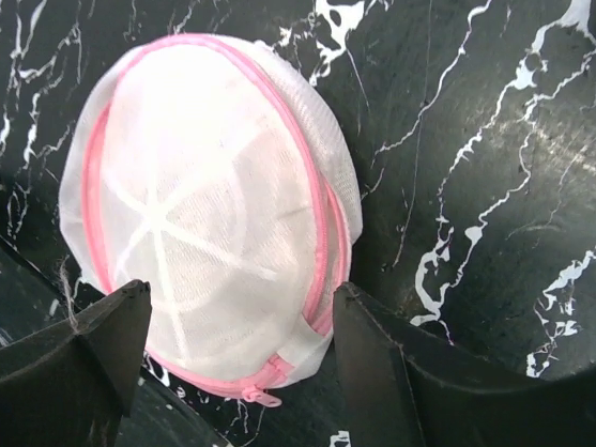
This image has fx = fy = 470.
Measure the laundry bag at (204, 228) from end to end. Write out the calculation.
True size ≈ 16.0 cm
Endpoints: (165, 367), (256, 45)
Apparent size = √((256 - 165)² + (367 - 45)²) = 335 px
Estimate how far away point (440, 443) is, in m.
0.06
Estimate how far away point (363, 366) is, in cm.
10.4
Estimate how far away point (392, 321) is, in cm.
10.5
